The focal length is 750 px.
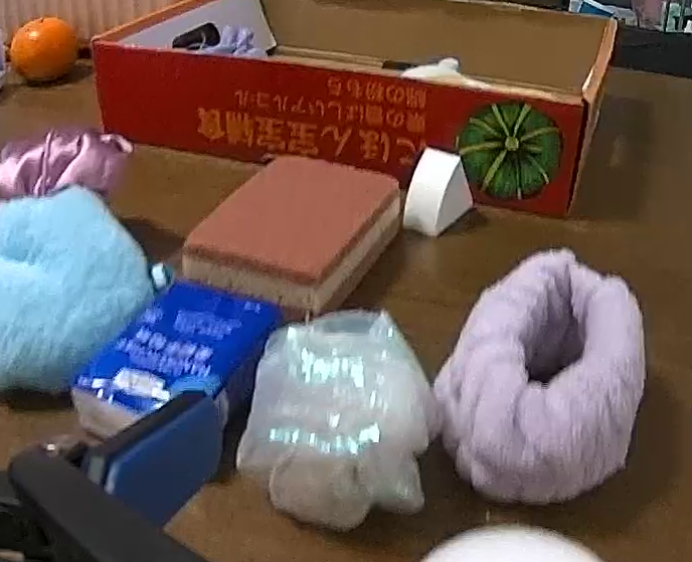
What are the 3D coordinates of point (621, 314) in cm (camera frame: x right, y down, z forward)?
(9.4, 1.2, 24.7)

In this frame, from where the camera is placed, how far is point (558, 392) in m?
0.216

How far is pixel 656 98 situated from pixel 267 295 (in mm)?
429

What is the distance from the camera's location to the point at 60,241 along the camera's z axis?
0.289 metres

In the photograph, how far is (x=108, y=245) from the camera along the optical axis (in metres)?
0.297

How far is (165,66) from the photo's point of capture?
0.451 m

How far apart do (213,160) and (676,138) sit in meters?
0.334

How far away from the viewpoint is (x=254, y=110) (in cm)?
44.3

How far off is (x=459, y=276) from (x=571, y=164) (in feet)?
0.303

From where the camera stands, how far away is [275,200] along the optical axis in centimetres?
35.8

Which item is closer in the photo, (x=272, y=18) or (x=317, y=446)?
(x=317, y=446)

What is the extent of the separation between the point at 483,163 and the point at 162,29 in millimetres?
277

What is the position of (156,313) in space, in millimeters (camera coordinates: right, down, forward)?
(-75, 13, 290)

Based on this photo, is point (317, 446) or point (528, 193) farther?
point (528, 193)

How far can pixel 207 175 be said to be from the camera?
45.4cm

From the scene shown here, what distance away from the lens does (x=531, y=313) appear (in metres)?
0.250

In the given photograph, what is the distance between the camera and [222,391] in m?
0.261

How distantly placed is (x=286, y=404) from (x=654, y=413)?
14.9 cm

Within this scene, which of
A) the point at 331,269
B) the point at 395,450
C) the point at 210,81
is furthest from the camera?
the point at 210,81

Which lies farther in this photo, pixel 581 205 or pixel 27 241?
pixel 581 205

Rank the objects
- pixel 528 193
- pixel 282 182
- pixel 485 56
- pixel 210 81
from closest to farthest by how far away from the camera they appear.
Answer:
1. pixel 282 182
2. pixel 528 193
3. pixel 210 81
4. pixel 485 56

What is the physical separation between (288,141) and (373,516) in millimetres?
265

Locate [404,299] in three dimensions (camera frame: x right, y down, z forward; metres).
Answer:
(0.027, 0.008, 0.346)
